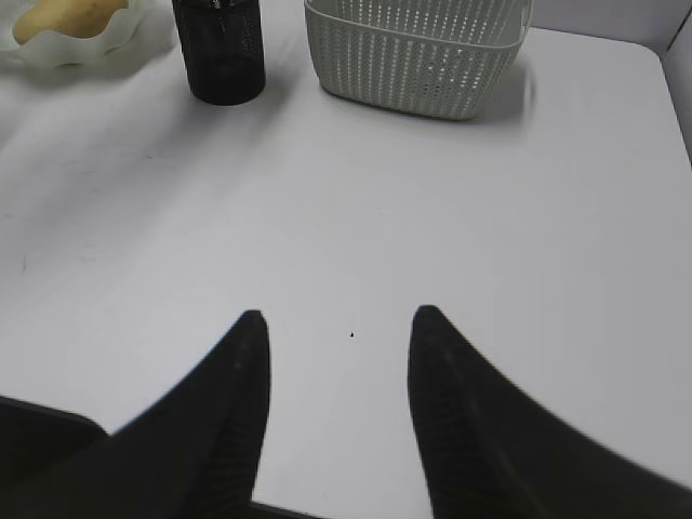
which is nearer, the point at (201,461) or the point at (204,306)
point at (201,461)
which is nearer, the point at (493,28) or the point at (111,298)
point at (111,298)
Straight-line distance, the point at (493,28) to the point at (201,461) (cm)? Leave out the unit.
55.6
How far away does the point at (142,351) sit from the point where this was shot (cm)? Leave out the unit.
34.6
Quick one: depth of the point at (134,327) (cm)? Leave out the unit.
35.7
Straight-line distance, the point at (111,298) to the point at (142,351) (cm)? Leave out the unit.
4.9
